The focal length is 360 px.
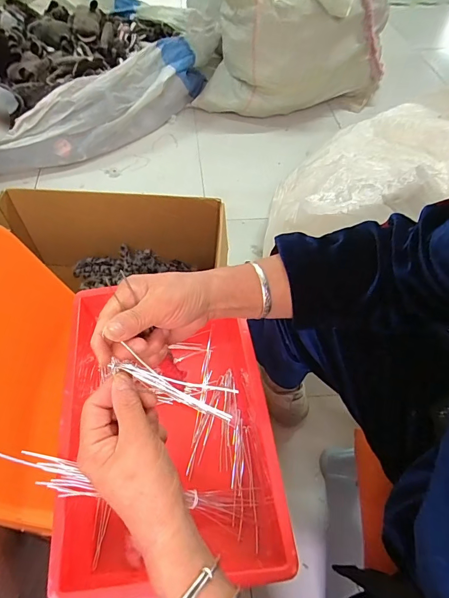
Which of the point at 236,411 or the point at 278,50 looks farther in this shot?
the point at 278,50

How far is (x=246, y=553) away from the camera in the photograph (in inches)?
17.39

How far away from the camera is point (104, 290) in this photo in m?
0.52

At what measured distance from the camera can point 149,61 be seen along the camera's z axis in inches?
50.61

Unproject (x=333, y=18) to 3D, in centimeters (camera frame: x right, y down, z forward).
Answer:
(34.7, -93.5, 122.3)

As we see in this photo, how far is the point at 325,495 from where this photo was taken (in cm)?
78.6

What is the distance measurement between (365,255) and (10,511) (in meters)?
0.49

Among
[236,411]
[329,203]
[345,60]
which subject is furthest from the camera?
[345,60]

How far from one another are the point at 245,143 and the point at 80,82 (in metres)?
0.63

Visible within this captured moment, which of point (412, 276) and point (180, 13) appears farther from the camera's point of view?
point (180, 13)

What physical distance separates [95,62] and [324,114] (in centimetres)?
91.4

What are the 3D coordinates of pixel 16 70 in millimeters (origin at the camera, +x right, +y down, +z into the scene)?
(-776, -848, 1237)

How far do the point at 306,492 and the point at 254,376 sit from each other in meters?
0.45

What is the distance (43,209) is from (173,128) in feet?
2.41

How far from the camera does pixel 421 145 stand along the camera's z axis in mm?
974

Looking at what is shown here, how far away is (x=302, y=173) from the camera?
0.97 meters

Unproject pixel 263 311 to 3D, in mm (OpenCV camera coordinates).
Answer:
(37, 12, 388)

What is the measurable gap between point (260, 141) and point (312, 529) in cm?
125.9

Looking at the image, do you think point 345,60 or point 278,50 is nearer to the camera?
point 278,50

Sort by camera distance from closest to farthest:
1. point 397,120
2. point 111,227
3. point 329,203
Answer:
point 329,203, point 111,227, point 397,120

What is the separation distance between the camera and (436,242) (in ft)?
1.19

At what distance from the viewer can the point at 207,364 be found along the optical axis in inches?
21.87

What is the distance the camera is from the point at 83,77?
1.11 metres
